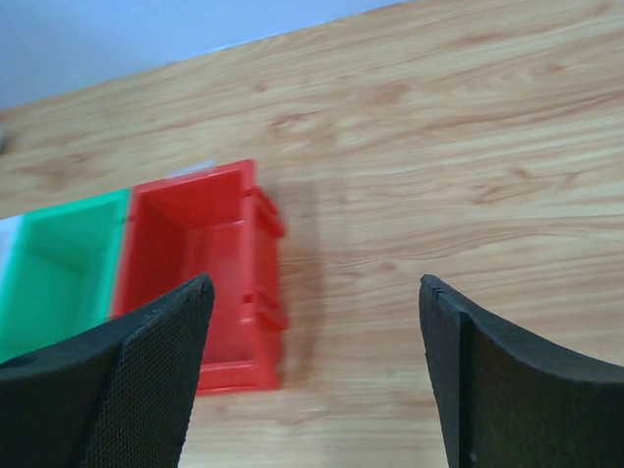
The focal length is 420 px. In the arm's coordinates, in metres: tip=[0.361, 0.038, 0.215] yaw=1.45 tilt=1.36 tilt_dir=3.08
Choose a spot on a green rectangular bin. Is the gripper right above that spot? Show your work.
Green rectangular bin: at (55, 290)
Spot straight below the gripper: (399, 376)
Offset right in the picture ~ -0.335 m
Offset up in the picture ~ 0.089 m
Picture right, in the arm's axes = (cos(yaw), sin(yaw)) = (cos(1.45), sin(1.45)) = (0.121, 0.993)
Picture up, in the arm's axes = (-sin(yaw), cos(yaw)) = (-0.993, 0.121)
Move = offset right * picture right + offset up * picture up = -0.335 * (0.121, 0.993) + 0.089 * (-0.993, 0.121) = (-0.129, -0.322) m
New position = tip + move = (0.361, 0.038) + (-0.129, -0.322) = (0.232, -0.284) m
Distance to move = sqrt((-0.129)**2 + (-0.322)**2) = 0.347 m
Lined up (within 0.02 m)? 0.347 >= 0.02, so no
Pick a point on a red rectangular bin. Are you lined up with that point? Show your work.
Red rectangular bin: at (203, 226)
Spot straight below the gripper: (399, 376)
Offset right in the picture ~ -0.185 m
Offset up in the picture ~ 0.149 m
Picture right, in the arm's axes = (cos(yaw), sin(yaw)) = (cos(1.45), sin(1.45)) = (0.121, 0.993)
Picture up, in the arm's axes = (-sin(yaw), cos(yaw)) = (-0.993, 0.121)
Move = offset right * picture right + offset up * picture up = -0.185 * (0.121, 0.993) + 0.149 * (-0.993, 0.121) = (-0.170, -0.166) m
New position = tip + move = (0.361, 0.038) + (-0.170, -0.166) = (0.191, -0.128) m
Distance to move = sqrt((-0.170)**2 + (-0.166)**2) = 0.238 m
Lined up (within 0.02 m)? 0.238 >= 0.02, so no
